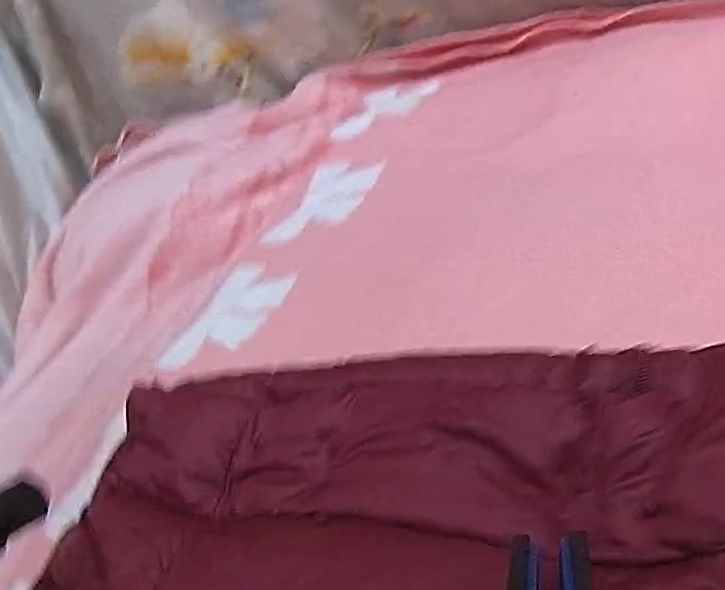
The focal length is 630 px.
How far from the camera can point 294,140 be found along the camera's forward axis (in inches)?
25.98

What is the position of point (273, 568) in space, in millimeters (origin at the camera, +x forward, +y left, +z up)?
(187, 32, -83)

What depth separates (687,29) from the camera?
18.48 inches

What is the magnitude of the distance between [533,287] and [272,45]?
531 mm

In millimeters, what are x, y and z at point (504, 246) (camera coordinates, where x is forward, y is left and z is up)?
(364, -81, 29)

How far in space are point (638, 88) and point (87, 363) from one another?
527mm

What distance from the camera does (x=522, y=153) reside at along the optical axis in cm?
44.5

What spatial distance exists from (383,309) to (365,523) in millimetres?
197

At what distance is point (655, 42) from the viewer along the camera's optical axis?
1.564 feet

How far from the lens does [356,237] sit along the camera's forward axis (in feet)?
1.557

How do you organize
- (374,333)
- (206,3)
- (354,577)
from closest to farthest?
1. (354,577)
2. (374,333)
3. (206,3)

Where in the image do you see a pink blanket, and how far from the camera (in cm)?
[696, 202], 30.6 cm

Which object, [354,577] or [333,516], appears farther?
[333,516]

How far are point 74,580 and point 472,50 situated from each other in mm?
573

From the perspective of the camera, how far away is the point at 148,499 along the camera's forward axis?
0.824 feet

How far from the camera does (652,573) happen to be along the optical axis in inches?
4.84

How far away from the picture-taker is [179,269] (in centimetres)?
59.1

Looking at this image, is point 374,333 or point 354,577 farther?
point 374,333
